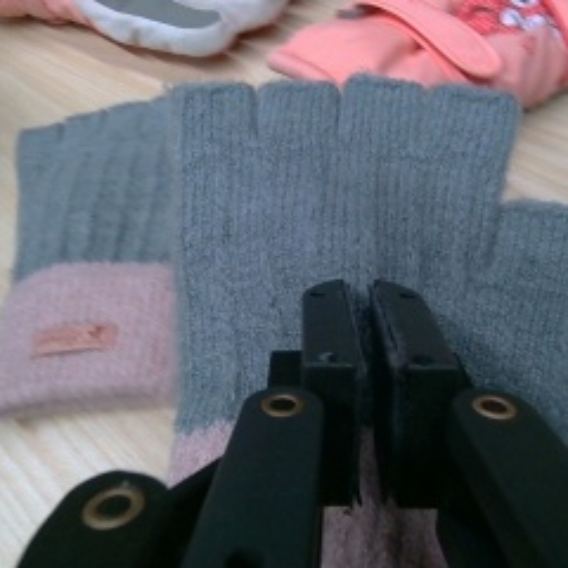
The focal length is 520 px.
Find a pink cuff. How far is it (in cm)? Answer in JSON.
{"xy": [86, 349], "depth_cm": 18.2}
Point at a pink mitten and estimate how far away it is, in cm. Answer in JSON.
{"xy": [519, 46], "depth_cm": 20.0}
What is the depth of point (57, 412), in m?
0.190
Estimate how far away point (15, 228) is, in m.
0.240
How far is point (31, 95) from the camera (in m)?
0.287
